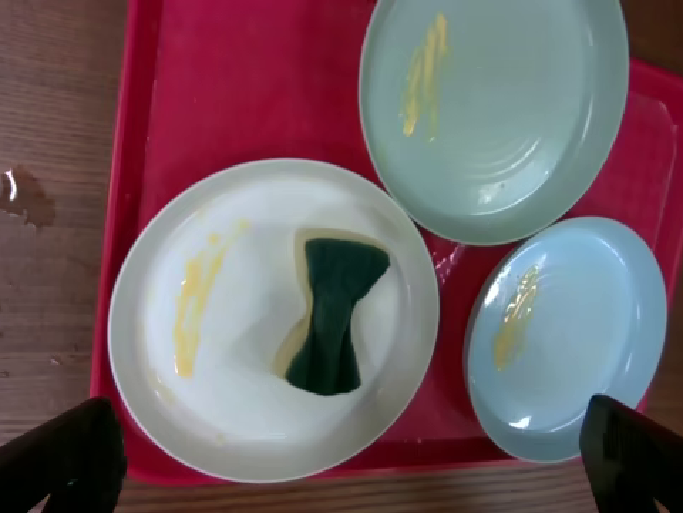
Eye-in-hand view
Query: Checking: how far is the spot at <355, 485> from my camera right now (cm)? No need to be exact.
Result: 31 centimetres.
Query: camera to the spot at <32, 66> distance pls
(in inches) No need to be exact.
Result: 9 inches.
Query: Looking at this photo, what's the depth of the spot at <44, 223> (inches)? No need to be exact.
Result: 9 inches.
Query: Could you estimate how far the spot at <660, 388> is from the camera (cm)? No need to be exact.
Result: 40 centimetres.
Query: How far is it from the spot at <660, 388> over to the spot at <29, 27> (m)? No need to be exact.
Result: 0.52 metres.
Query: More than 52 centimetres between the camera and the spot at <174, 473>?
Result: No.
